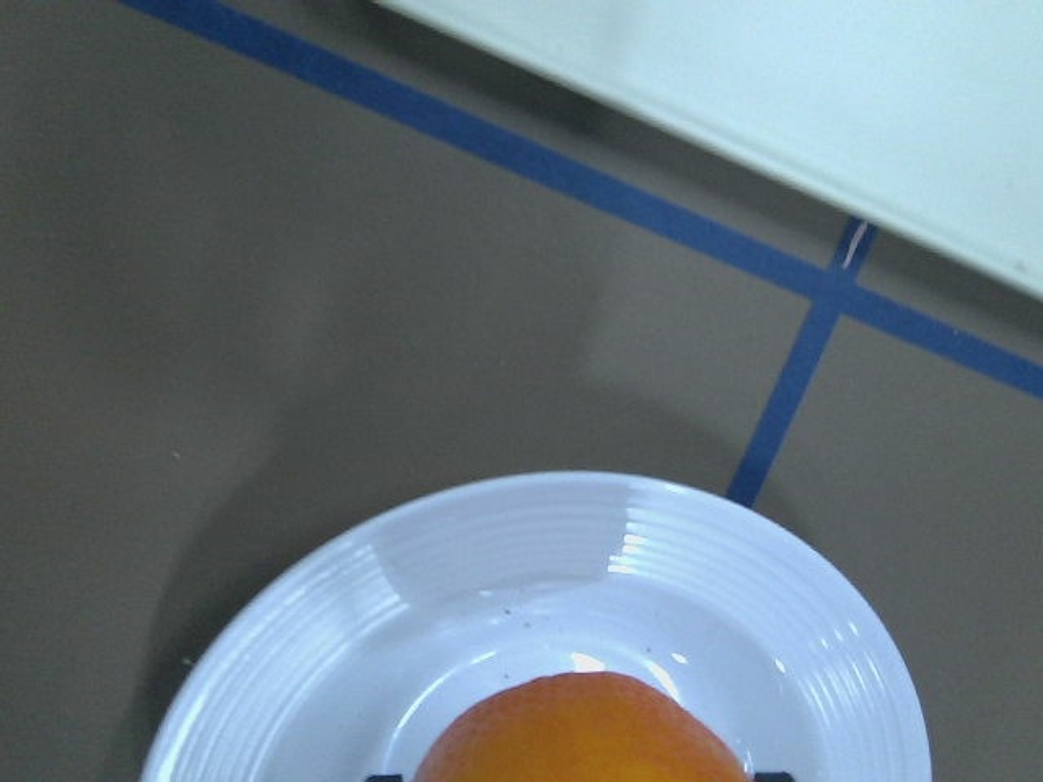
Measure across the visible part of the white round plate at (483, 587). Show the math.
True size ~ 16.8 cm
Opposite edges: (228, 627), (882, 627)
Apparent size = 882 - 228 = 654 px
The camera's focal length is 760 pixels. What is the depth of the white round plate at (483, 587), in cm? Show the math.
Depth = focal length * true size / apparent size = 760 * 16.8 / 654 = 19.5 cm
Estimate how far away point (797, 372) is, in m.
0.228
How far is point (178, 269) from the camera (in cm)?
20.2
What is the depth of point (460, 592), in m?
0.193
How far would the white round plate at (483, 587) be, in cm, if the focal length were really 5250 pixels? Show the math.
Depth = focal length * true size / apparent size = 5250 * 16.8 / 654 = 134.9 cm
